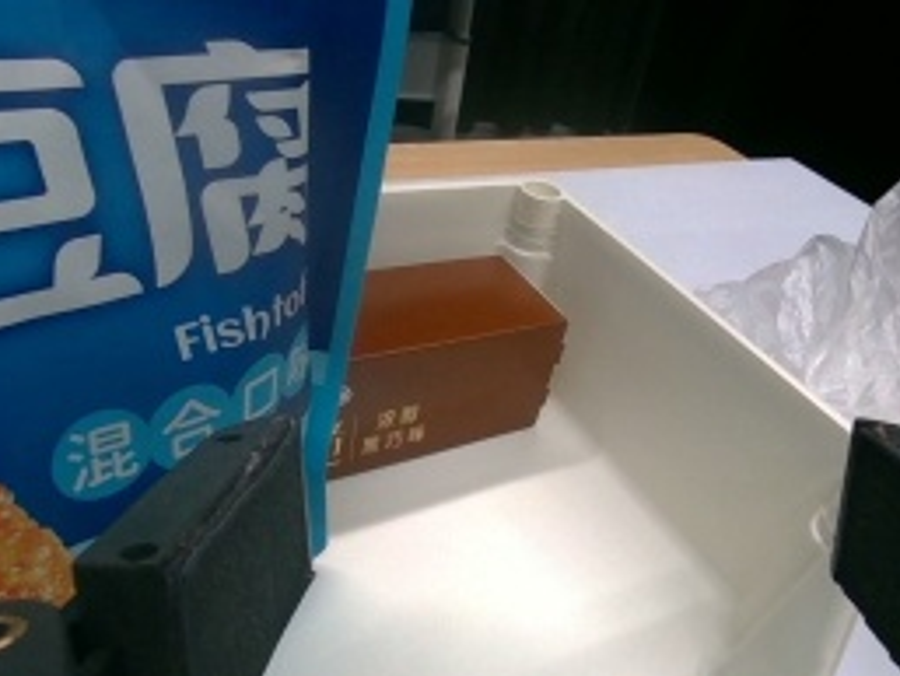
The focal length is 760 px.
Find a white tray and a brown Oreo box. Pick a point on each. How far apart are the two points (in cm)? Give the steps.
White tray: at (565, 639), depth ≈ 24.1 cm
Brown Oreo box: at (457, 341), depth ≈ 25.7 cm
Difference in the image plane ≈ 10.2 cm
Depth difference = 25.7 - 24.1 = 1.6 cm
Straight-line distance = sqrt(difference in the image plane^2 + depth difference^2) = sqrt(10.2^2 + 1.6^2) = 10.3 cm
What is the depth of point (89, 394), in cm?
12.2
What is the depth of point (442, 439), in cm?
28.7
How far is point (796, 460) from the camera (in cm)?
23.4
